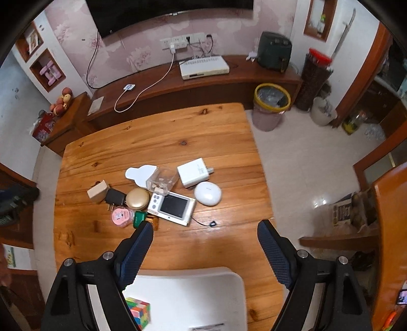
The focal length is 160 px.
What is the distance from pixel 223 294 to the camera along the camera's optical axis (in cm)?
24.7

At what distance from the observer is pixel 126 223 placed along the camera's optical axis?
0.298 meters

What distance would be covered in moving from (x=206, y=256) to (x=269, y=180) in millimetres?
824

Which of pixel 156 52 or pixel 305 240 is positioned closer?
pixel 305 240

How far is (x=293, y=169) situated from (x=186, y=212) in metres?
0.967

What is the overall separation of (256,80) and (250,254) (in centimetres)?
103.0

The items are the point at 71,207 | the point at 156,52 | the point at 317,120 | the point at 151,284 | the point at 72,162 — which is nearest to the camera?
the point at 151,284

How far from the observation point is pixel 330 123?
1095 mm

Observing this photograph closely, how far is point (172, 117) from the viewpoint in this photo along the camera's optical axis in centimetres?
39.8

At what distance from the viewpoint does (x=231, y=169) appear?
337 mm

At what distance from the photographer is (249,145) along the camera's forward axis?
35.6 centimetres

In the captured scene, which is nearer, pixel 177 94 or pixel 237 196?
pixel 237 196

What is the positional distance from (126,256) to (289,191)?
3.461ft

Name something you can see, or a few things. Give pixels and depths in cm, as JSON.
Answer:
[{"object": "black plug adapter", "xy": [115, 198], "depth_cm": 30.6}, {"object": "white charger", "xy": [194, 172], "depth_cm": 31.0}, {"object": "white tray", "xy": [188, 285], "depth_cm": 25.8}, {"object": "long wooden cabinet", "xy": [194, 84], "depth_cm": 84.9}, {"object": "wooden table", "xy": [158, 132], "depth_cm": 38.4}, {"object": "beige box", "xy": [98, 191], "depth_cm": 29.9}]

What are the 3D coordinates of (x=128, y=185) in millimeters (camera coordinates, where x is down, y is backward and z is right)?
(15, -338, -184)

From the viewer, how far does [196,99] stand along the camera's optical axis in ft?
3.211

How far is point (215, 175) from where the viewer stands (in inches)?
13.15

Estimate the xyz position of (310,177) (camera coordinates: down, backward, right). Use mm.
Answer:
(-18, -958, 760)
